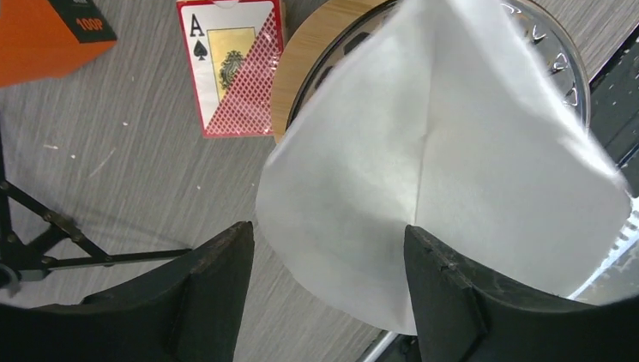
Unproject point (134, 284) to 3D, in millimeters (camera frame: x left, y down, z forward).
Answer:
(43, 24, 86)

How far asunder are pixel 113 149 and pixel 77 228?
8.3cm

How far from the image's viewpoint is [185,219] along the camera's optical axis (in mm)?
325

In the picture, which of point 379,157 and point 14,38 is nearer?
point 379,157

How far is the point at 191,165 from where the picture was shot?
11.97 inches

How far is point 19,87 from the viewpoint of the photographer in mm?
285

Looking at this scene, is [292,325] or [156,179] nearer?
[156,179]

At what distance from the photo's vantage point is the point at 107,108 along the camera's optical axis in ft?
0.945

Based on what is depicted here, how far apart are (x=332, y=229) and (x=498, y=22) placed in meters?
0.088

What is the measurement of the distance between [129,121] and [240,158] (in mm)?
88

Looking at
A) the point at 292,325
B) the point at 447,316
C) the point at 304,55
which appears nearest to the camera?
the point at 447,316

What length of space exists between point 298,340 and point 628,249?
1.045 ft

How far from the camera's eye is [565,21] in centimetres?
24.6

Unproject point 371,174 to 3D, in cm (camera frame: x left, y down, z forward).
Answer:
(-1.9, -0.2, 13.2)

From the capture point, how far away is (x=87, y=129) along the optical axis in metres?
0.296

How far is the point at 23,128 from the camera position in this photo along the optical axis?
0.298 m

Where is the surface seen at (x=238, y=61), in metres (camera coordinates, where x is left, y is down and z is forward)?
(0.053, -0.079, 0.249)

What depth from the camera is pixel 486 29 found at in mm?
88

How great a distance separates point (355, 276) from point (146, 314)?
0.322 ft

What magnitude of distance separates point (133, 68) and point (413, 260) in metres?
0.249

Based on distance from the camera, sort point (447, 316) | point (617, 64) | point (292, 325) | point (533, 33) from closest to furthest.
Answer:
point (447, 316) → point (533, 33) → point (617, 64) → point (292, 325)

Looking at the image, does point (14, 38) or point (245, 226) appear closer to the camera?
point (245, 226)

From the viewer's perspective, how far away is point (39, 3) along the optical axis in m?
0.209
